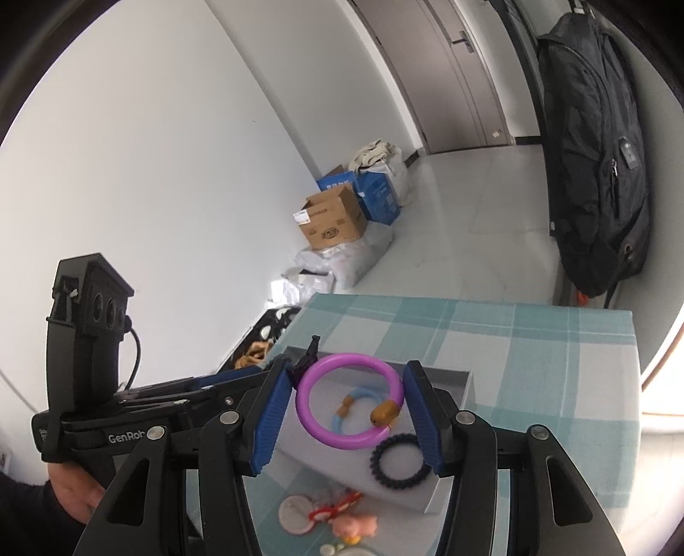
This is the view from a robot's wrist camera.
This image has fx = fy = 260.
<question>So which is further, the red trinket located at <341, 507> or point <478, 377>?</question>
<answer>point <478, 377></answer>
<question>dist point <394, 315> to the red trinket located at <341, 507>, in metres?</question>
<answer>0.224</answer>
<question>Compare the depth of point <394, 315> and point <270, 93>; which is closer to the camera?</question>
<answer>point <394, 315></answer>
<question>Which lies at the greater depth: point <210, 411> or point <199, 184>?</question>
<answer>point <199, 184></answer>
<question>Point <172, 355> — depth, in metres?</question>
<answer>0.864</answer>
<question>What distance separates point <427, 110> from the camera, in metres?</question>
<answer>1.865</answer>
